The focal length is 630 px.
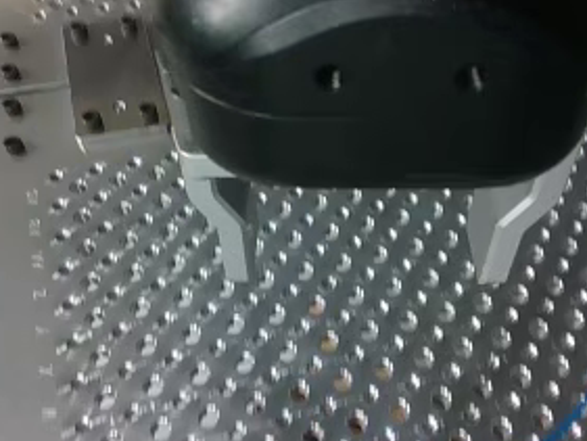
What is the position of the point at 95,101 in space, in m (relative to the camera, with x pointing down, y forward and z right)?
(-0.068, 0.369, -0.113)

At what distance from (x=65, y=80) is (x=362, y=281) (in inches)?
8.44

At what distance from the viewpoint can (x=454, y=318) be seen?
302 millimetres

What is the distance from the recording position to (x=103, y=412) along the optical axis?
26.9 centimetres

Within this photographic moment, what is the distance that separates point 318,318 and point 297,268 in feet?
0.098

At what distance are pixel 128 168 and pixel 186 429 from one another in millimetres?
148

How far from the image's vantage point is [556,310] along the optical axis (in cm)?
30.6

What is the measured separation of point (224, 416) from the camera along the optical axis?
27.0 cm

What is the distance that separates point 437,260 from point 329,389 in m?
0.092

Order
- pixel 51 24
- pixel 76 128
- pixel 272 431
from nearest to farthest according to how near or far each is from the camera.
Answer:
pixel 272 431 → pixel 76 128 → pixel 51 24

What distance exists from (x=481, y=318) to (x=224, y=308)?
0.123m

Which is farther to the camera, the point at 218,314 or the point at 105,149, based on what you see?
the point at 105,149

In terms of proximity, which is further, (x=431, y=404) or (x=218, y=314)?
(x=218, y=314)

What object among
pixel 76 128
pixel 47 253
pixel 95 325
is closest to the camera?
pixel 95 325

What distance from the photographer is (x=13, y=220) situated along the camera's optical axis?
1.065ft

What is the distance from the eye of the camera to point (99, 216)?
329 mm

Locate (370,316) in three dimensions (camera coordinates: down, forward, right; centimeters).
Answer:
(4.6, 30.1, 3.7)

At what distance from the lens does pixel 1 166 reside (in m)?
0.345

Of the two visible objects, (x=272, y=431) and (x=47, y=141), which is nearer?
(x=272, y=431)

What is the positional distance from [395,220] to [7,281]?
193 mm

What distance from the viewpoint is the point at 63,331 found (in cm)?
29.0

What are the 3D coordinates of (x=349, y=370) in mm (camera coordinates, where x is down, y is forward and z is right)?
(68, 284, 25)

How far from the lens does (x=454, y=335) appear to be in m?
0.297
